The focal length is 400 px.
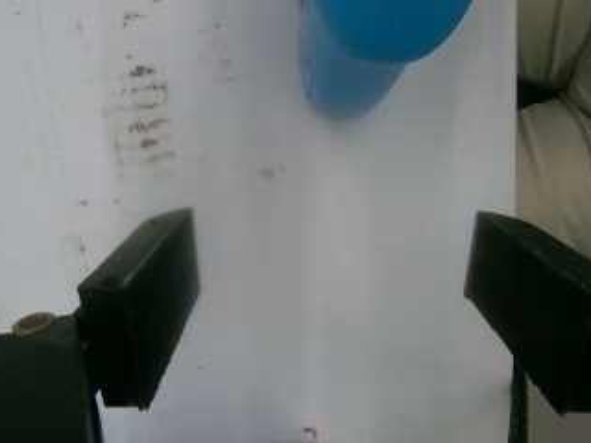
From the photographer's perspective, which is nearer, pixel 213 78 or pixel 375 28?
pixel 375 28

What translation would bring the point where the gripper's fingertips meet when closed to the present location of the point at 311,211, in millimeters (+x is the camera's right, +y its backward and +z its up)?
(1, -153, 14)

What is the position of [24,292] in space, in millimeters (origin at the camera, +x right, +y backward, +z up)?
(-189, -277, -50)

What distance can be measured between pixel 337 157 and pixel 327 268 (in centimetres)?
7.4

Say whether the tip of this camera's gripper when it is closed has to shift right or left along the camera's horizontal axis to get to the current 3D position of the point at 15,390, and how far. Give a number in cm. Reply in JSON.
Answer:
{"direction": "left", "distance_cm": 4.6}

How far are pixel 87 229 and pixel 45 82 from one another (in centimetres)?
9.9

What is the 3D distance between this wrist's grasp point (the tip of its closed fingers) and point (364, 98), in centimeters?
10.2

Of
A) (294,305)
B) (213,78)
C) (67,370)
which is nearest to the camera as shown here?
(67,370)

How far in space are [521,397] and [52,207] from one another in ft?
1.137

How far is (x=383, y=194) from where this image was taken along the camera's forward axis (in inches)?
10.43

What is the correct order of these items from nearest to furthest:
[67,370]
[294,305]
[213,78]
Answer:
1. [67,370]
2. [213,78]
3. [294,305]

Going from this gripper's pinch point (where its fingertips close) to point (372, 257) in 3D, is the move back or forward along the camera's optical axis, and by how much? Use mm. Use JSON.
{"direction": "forward", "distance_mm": 157}

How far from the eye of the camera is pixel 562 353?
0.075 m

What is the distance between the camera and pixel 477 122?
0.848ft

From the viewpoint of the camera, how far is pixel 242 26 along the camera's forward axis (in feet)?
0.825

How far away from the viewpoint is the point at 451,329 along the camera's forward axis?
277mm

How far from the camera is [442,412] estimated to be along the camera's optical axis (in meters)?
0.285

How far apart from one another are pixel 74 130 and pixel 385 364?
10.36 inches

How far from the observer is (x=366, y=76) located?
0.144 metres

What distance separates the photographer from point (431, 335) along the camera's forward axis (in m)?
0.278

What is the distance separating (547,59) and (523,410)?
0.340 m

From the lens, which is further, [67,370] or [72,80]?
[72,80]

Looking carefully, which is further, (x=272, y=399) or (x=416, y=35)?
(x=272, y=399)

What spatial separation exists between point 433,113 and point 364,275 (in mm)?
115

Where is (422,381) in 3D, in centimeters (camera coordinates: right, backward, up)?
(8.9, -28.2, -11.3)

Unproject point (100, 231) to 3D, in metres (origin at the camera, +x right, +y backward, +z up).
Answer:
(-0.132, -0.270, -0.007)

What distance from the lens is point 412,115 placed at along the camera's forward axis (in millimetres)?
258
